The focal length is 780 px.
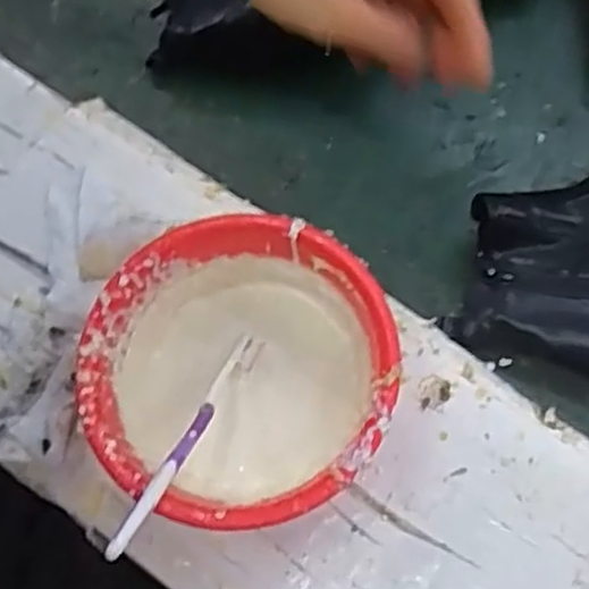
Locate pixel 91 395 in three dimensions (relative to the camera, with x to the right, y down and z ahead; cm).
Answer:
(-12.2, 6.1, 48.6)

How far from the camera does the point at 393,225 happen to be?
620 mm

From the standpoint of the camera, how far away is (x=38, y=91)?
2.127ft

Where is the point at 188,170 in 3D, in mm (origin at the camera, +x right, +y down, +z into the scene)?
(-81, -96, 619)

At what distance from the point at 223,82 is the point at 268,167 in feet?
0.311

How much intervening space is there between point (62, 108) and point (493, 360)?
15.22 inches

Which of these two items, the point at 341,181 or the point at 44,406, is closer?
the point at 44,406

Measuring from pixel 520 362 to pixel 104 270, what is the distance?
309 millimetres

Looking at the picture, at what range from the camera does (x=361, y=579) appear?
503 mm

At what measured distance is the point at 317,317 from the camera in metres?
0.552

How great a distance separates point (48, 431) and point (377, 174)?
31.7 centimetres

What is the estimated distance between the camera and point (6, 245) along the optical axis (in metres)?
0.605

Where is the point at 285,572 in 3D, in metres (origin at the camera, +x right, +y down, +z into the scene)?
(-0.006, 0.182, 0.509)

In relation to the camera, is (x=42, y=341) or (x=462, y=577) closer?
(x=462, y=577)

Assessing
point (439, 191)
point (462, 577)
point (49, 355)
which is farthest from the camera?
point (439, 191)

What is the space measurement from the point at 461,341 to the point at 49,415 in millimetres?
289

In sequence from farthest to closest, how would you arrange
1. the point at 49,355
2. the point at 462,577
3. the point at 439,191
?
the point at 439,191
the point at 49,355
the point at 462,577

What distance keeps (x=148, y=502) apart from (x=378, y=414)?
14.2 cm

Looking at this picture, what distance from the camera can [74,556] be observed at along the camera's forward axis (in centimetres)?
63.6

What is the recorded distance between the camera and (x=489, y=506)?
50.9 centimetres

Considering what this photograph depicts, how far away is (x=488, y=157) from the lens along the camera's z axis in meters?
0.635

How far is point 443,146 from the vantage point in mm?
642

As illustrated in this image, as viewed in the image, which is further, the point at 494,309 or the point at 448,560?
the point at 494,309
